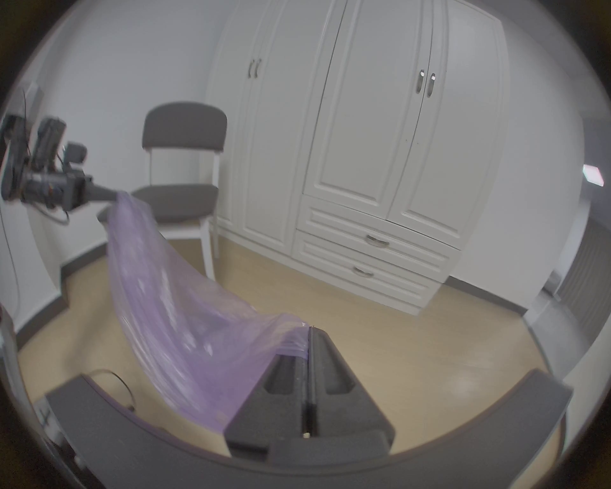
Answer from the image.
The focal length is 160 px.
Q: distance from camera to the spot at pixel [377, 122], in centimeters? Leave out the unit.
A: 52.4
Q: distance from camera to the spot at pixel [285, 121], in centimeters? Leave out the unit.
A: 64.8
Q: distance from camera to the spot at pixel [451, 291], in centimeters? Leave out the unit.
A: 106.6
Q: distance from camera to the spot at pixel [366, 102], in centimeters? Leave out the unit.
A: 50.4
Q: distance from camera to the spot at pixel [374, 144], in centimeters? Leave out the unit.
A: 56.4
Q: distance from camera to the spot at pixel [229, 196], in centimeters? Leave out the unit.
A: 94.5
